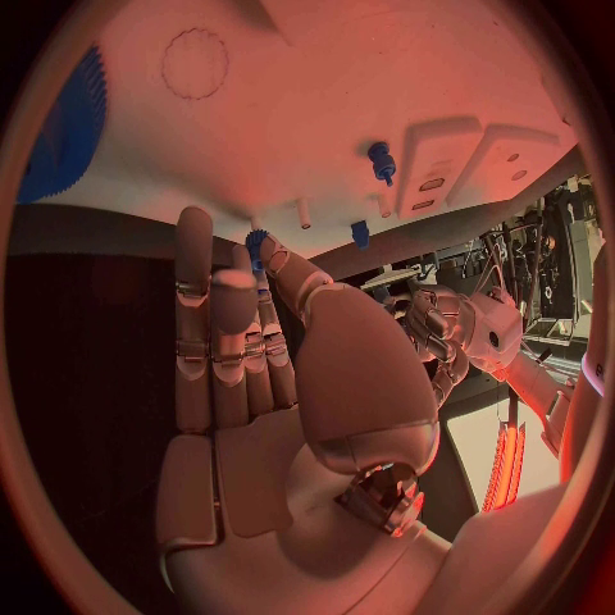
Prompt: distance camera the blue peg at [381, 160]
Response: 81mm from the camera.

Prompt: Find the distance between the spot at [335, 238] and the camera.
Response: The depth is 222mm.

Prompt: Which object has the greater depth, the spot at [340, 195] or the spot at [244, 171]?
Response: The more distant is the spot at [340, 195].

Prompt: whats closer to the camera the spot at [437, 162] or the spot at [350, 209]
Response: The spot at [437, 162].

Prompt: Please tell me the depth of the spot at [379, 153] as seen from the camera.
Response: Depth: 80mm.

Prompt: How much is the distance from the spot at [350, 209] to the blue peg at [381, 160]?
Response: 73mm or so.

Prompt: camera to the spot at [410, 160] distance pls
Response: Maybe 86mm.

